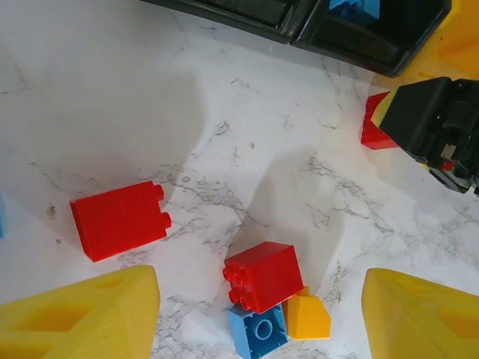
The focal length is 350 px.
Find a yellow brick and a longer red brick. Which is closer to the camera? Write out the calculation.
Yellow brick: at (308, 316), depth ≈ 23.7 cm
Longer red brick: at (119, 220), depth ≈ 17.5 cm
Comparison: 17.5 < 23.7
Answer: longer red brick
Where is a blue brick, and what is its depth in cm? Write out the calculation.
Position in the image: (257, 331)
Opposite edges: (233, 335), (285, 326)
Apparent span = √((285 - 233)² + (335 - 326)²) = 53 px
True span ≈ 3.6 cm
Depth = focal length × true span / apparent span = 350 × 3.6 / 53 = 23.8 cm
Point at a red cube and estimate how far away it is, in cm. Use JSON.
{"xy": [263, 276], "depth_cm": 22.0}
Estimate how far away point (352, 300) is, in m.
0.305
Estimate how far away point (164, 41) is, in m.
0.226
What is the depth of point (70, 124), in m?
0.193
